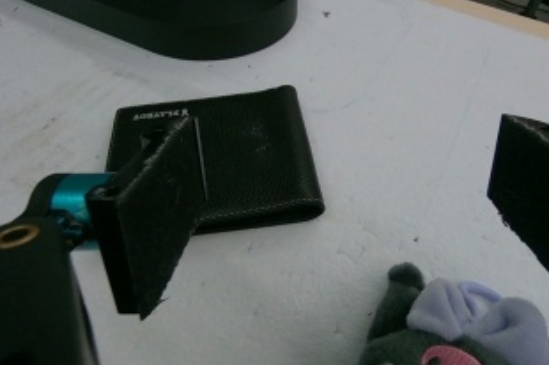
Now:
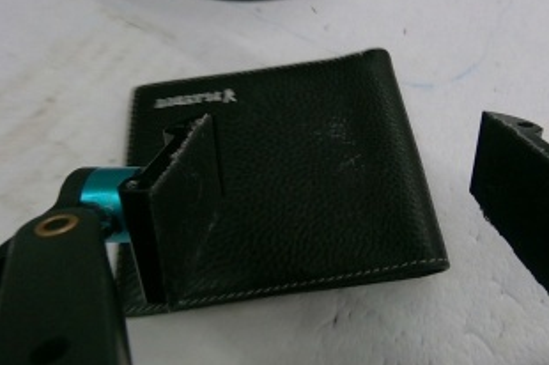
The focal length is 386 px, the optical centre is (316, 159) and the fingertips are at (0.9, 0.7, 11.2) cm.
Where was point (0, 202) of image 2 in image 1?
[12, 182]
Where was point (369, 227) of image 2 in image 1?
[271, 183]
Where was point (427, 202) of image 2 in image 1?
[311, 169]
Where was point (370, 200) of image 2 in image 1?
[274, 168]
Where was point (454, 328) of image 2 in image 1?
[330, 251]
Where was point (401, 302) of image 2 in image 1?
[295, 236]
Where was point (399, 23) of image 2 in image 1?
[308, 74]
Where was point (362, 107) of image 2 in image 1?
[273, 117]
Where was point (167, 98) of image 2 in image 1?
[142, 114]
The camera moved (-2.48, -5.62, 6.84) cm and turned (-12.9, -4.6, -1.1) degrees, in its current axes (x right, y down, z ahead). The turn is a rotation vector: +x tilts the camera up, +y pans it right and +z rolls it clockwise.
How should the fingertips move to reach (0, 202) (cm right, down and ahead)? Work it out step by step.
In image 1: (12, 182)
Lens distortion: small
Without the rotation = (12, 182) rotated by (12.9, 4.6, 1.1) degrees = (56, 90)
Shift in y = 90 − 202 = -112 px
Pixels from centre = 90 − 159 = -69 px
Depth = (focal length × move down − pixels from centre × move ahead) ÷ shift = (386 × (-5.62) − (-69) × 6.84) ÷ (-112) = (-2169.32 − (-471.96)) ÷ (-112) = -1697.36 ÷ (-112) = 15.2 cm
Right of the camera ≈ -12.6 cm
Down from the camera ≈ 1.7 cm
Offset = (right, down, depth) − fingertips = (-12.6, 1.7, 15.2) − (0.9, 0.7, 11.2) = (-13.5, 1.0, 4.0) cm
Between the fingers? no
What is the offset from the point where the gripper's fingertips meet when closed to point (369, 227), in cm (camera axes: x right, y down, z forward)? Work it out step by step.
In image 1: (271, 183)
Lens distortion: small
Without the rotation = (271, 183) rotated by (12.9, 4.6, 1.1) degrees = (302, 95)
Shift in y = 95 − 227 = -132 px
Pixels from centre = 95 − 159 = -64 px
Depth = (focal length × move down − pixels from centre × move ahead) ÷ shift = (386 × (-5.62) − (-64) × 6.84) ÷ (-132) = (-2169.32 − (-437.76)) ÷ (-132) = -1731.56 ÷ (-132) = 13.1 cm
Right of the camera = (x − centre x) × depth ÷ focal length = (369 − 316) × 13.1 ÷ 386 = 1.8 cm
Down from the camera = (y − centre y) × depth ÷ focal length = (227 − 159) × 13.1 ÷ 386 = 2.3 cm
Offset = (right, down, depth) − fingertips = (1.8, 2.3, 13.1) − (0.9, 0.7, 11.2) = (0.9, 1.6, 1.9) cm
Between the fingers? no
